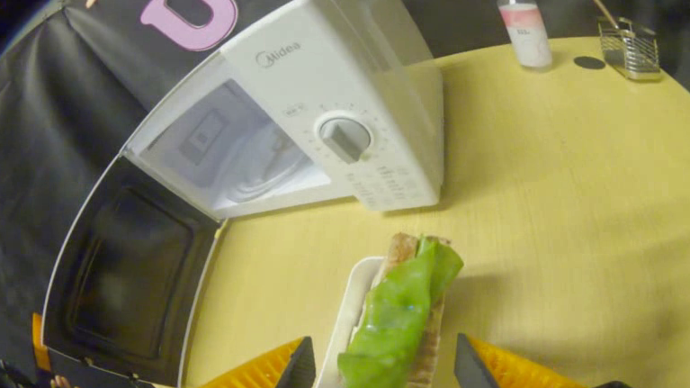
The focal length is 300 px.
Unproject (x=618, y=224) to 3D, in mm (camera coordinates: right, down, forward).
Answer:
(226, 21, 156)

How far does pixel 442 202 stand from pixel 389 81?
0.147 metres

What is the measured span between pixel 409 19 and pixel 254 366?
0.440 m

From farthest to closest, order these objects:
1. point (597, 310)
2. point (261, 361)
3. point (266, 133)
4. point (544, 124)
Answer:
point (266, 133), point (544, 124), point (597, 310), point (261, 361)

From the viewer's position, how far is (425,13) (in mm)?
407

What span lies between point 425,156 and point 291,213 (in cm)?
22.9

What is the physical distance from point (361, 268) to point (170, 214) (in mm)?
344

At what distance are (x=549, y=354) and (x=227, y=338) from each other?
0.382m

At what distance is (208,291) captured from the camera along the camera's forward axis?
41.9cm

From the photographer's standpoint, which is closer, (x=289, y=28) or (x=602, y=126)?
(x=289, y=28)

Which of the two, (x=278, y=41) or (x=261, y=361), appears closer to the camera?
(x=261, y=361)

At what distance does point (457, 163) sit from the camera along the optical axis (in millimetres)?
301

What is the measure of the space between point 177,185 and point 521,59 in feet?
1.882

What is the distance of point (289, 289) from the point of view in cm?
32.0

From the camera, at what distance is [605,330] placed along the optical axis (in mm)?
117

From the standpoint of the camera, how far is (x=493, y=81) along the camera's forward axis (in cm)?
36.2

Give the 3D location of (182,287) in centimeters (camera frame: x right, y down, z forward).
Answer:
(-27.7, 16.3, 39.7)

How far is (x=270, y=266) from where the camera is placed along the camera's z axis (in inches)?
14.32

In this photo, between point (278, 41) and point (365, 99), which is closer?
point (278, 41)

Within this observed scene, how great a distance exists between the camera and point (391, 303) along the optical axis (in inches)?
4.69

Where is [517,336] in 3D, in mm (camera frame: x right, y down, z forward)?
(126, 118, 159)

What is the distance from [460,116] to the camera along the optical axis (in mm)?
349

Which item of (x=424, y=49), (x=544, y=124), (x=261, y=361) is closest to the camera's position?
(x=261, y=361)
